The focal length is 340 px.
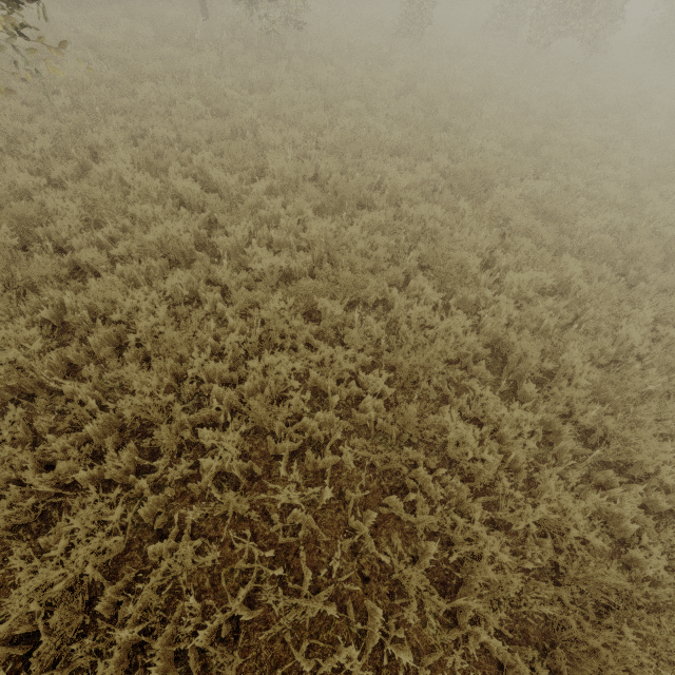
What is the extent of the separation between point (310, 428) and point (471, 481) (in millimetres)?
1939

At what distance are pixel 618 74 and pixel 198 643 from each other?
22.9 meters

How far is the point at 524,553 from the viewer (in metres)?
3.45

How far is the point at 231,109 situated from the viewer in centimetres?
863

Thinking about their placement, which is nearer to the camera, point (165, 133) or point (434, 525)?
point (434, 525)

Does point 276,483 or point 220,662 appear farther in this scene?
point 276,483

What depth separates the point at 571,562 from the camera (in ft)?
10.6

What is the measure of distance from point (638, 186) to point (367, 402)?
9492 mm

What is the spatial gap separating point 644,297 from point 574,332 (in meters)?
1.87

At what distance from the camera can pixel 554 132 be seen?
935 centimetres

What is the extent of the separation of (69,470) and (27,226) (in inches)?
158

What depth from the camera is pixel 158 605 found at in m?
2.91

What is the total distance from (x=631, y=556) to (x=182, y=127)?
10.1 meters

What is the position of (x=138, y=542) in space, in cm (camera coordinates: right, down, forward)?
(-186, 192, 316)

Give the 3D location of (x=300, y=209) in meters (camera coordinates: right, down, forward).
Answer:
(-0.71, -2.44, 6.41)

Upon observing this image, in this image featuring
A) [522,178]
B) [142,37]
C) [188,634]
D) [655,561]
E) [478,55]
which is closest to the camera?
[188,634]

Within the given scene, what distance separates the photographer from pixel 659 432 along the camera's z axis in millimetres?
4359

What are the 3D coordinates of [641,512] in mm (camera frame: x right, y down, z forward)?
(3161, 1813, 3506)

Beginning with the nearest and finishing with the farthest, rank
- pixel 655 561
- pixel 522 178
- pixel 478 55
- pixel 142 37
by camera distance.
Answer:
pixel 655 561 < pixel 522 178 < pixel 142 37 < pixel 478 55

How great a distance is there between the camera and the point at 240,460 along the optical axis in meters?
3.38

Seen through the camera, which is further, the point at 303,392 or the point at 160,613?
the point at 303,392

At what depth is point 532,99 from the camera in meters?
11.7

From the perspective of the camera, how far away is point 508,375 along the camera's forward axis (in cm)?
469
